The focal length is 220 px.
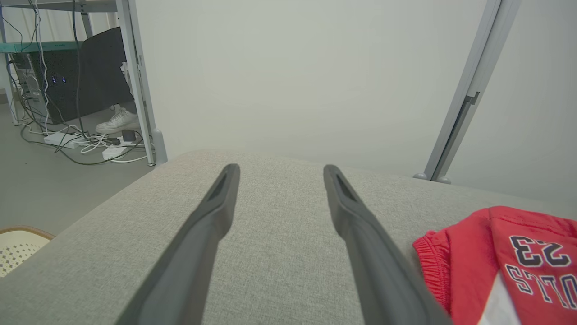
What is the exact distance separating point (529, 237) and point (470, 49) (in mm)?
533

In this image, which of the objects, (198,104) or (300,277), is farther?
(198,104)

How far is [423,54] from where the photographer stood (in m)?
0.56

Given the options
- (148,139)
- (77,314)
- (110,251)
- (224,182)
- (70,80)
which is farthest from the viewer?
(70,80)

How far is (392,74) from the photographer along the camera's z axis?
0.59 metres

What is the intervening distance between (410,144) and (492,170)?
25.2 cm

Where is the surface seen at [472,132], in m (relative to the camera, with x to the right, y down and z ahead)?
(0.521, -0.072, 0.610)

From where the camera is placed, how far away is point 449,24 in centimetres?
51.8

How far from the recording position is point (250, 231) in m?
0.27

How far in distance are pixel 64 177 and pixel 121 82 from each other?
0.76 metres

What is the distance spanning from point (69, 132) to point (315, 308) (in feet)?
6.00

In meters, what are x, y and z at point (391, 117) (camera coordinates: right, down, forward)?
(0.303, -0.120, 0.642)

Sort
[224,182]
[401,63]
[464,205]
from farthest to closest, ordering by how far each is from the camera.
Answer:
[401,63] → [464,205] → [224,182]

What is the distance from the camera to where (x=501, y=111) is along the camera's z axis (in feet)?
1.86

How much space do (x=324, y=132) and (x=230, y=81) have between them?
347 mm

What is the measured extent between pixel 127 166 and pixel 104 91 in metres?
0.69

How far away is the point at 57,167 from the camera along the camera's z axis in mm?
1088

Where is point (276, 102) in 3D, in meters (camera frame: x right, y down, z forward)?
(-0.040, -0.179, 0.707)

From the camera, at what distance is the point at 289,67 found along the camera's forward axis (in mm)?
651

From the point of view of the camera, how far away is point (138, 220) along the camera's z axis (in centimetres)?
27.8

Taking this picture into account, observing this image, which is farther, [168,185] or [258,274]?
[168,185]

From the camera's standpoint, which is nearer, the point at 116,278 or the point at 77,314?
the point at 77,314

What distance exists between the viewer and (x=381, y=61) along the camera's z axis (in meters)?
0.59
